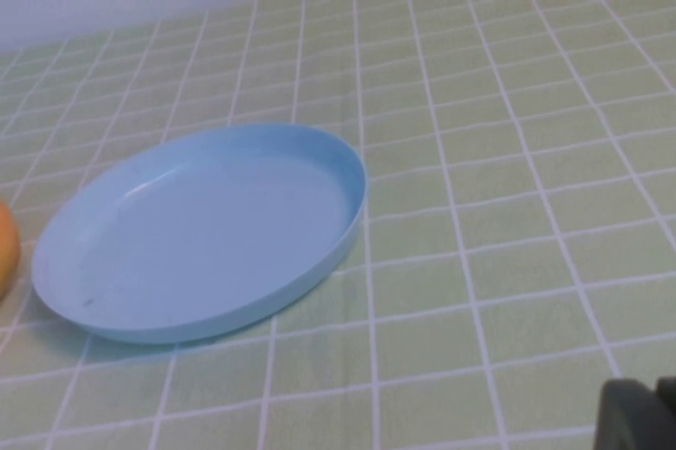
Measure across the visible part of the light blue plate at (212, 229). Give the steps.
Physical size ≈ 17.9 cm
Edges: (37, 290), (365, 180)
Size in the image = √((365 − 37)² + (290 − 180)²) = 346 px
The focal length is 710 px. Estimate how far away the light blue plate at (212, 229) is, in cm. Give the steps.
Depth = focal length × physical size / size in the image = 710 × 17.9 / 346 = 36.7 cm
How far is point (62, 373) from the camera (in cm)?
33.2
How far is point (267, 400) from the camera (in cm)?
30.4
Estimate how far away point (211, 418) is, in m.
0.301
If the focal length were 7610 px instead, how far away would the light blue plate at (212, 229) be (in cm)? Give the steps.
Depth = focal length × physical size / size in the image = 7610 × 17.9 / 346 = 393.7 cm
